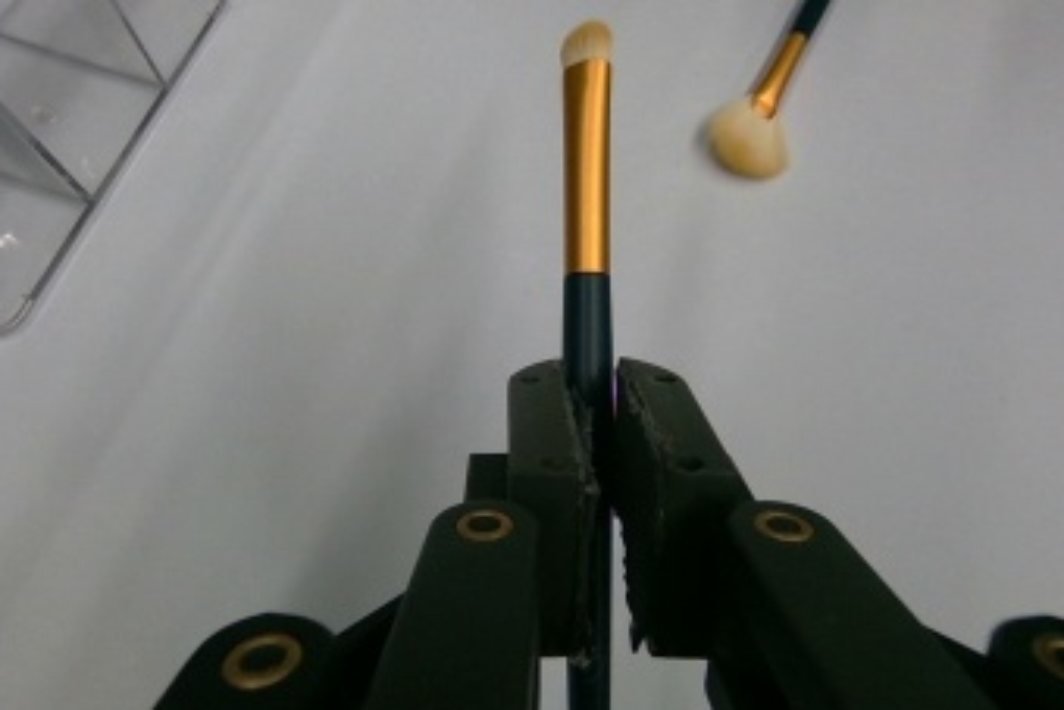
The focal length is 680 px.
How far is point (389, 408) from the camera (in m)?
0.175
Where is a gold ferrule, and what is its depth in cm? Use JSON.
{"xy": [589, 73], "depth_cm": 9.0}
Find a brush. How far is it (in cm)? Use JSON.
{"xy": [746, 132], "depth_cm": 20.1}
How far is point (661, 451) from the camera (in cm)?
7.9
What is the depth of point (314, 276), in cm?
18.5
